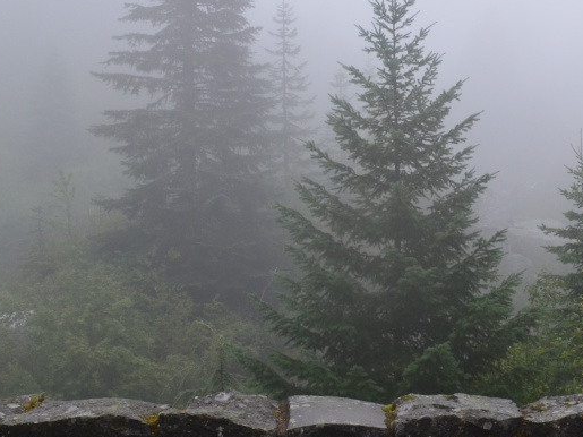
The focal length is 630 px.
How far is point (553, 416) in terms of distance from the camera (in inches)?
131

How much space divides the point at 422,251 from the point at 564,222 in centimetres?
2834

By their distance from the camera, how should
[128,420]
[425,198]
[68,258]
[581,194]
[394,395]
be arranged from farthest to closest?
[68,258] > [581,194] > [425,198] > [394,395] > [128,420]

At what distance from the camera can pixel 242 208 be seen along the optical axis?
20462 mm

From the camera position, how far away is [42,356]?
47.1ft

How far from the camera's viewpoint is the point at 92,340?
1509 centimetres

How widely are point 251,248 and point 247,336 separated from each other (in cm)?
406

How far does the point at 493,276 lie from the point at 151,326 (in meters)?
11.3

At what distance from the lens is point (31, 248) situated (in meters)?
22.4

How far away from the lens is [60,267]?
18.4m

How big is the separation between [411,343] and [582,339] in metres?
2.38

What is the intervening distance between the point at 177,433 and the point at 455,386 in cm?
380

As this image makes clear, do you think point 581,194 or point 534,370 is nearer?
point 534,370

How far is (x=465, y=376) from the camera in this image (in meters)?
6.58

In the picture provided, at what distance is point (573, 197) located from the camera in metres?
11.4

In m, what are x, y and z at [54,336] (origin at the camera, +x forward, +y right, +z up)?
(14.46, -5.07, -2.49)

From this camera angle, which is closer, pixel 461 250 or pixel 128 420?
pixel 128 420

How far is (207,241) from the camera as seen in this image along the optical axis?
63.3ft

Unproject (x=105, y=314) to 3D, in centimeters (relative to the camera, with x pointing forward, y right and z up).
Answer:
(1567, -434, -220)

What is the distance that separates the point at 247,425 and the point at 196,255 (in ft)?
53.5

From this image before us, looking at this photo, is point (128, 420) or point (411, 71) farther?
point (411, 71)

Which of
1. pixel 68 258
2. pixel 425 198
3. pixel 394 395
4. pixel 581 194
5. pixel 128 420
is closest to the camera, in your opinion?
pixel 128 420

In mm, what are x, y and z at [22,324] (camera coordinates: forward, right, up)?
(16582, -6620, -2544)
